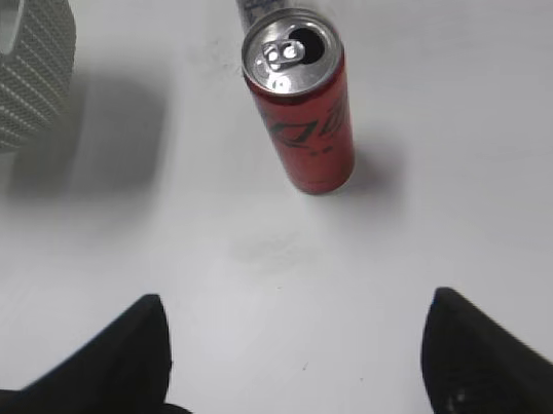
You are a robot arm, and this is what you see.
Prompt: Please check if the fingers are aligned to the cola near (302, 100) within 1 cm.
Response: no

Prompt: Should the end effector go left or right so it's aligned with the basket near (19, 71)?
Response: The basket near (19, 71)? left.

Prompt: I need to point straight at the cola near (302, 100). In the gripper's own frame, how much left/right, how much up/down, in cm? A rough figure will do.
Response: Move the gripper 1 cm to the right and 3 cm up.

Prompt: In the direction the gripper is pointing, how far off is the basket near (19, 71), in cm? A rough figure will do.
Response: Still 21 cm.

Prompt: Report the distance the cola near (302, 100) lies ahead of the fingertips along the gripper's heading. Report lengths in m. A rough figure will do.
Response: About 0.15 m along the axis.

